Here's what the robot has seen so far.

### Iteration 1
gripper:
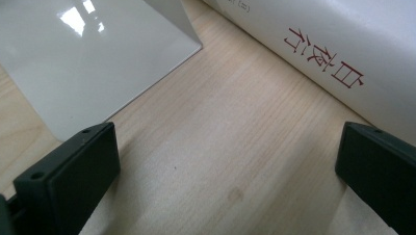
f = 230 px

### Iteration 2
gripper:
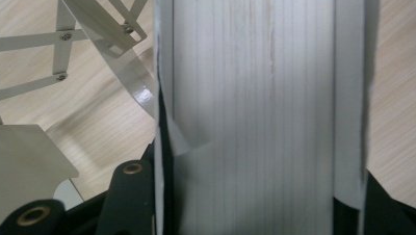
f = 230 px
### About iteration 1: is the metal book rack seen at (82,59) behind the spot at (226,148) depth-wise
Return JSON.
{"answer": true}


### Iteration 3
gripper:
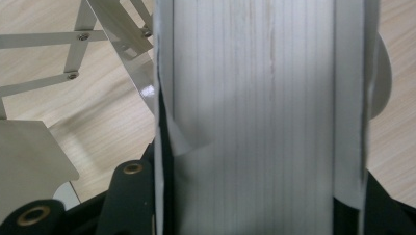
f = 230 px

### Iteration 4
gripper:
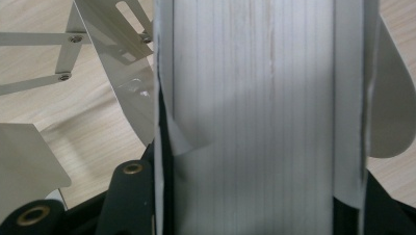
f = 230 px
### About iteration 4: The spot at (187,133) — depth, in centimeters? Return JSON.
{"answer_cm": 6.6}


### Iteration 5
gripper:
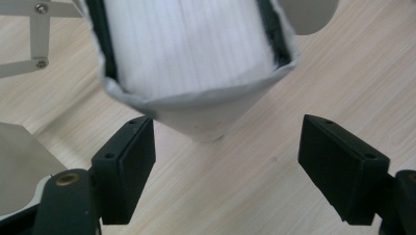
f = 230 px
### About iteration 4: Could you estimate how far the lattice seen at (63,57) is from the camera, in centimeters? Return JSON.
{"answer_cm": 16.5}

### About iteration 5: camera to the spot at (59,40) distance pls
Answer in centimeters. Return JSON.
{"answer_cm": 26.4}

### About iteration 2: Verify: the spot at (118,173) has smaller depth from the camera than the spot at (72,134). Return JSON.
{"answer": true}

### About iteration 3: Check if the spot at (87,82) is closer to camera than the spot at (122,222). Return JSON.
{"answer": false}

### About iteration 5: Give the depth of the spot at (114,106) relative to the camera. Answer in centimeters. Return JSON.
{"answer_cm": 25.6}

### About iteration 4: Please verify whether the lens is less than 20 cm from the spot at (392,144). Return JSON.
{"answer": true}

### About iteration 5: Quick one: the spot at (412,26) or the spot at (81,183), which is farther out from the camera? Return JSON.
{"answer": "spot at (412,26)"}

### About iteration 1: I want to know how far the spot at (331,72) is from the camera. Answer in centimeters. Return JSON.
{"answer_cm": 10.1}

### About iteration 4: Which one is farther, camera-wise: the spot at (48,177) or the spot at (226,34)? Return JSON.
{"answer": "spot at (48,177)"}

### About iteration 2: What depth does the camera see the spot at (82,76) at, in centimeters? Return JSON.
{"answer_cm": 27.0}

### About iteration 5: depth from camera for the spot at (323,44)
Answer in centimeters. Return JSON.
{"answer_cm": 27.0}

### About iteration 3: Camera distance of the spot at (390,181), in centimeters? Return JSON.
{"answer_cm": 27.3}

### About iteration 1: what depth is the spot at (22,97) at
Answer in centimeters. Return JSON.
{"answer_cm": 11.1}

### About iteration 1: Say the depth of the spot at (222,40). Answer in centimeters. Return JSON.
{"answer_cm": 13.0}

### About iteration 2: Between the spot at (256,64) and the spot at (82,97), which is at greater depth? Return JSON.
{"answer": "spot at (82,97)"}

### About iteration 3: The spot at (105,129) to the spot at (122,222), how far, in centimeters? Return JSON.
{"answer_cm": 23.3}

